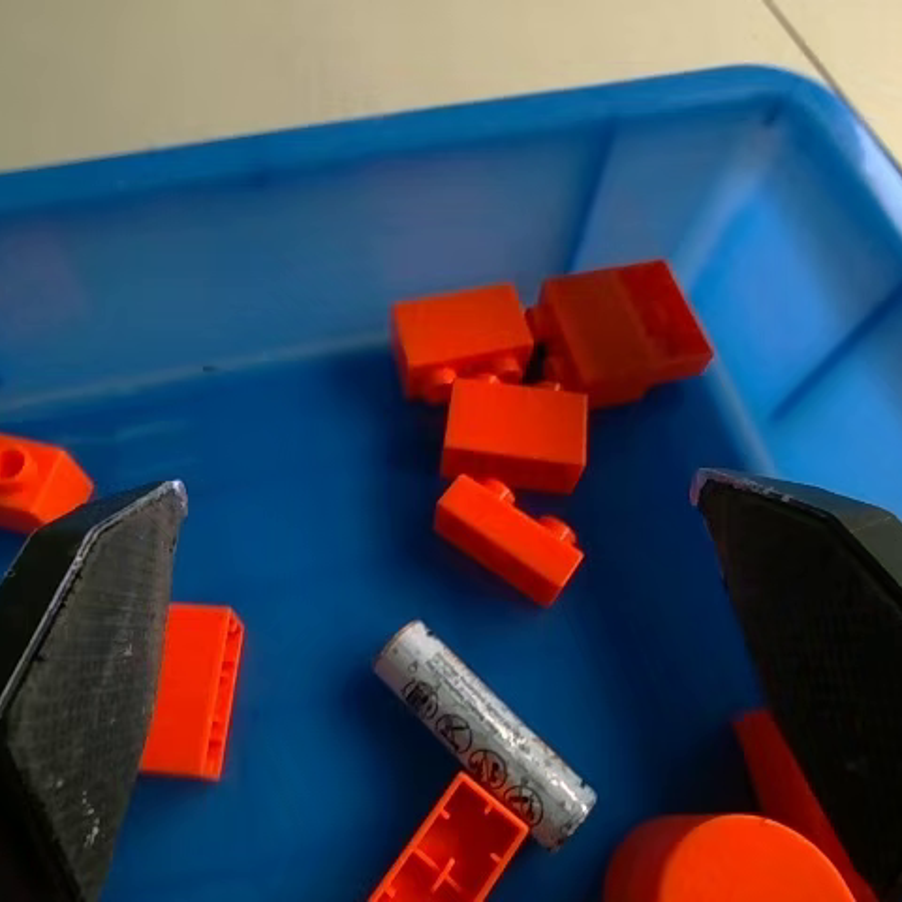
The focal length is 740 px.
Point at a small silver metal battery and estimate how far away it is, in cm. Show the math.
Position in the image: (489, 733)
Edge pixels: (390, 641), (576, 827)
Apparent size = √((576 - 390)² + (827 - 641)²) = 263 px
True size ≈ 4.7 cm
Depth = focal length × true size / apparent size = 740 × 4.7 / 263 = 13.2 cm
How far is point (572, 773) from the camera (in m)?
0.140
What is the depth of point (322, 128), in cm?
15.2
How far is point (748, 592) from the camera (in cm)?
8.9
